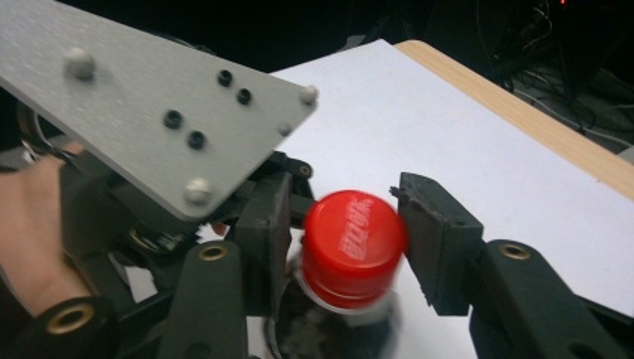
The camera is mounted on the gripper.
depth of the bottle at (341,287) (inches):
3.9
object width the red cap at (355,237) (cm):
3.2
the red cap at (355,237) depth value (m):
0.104
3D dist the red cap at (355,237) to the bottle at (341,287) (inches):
0.6
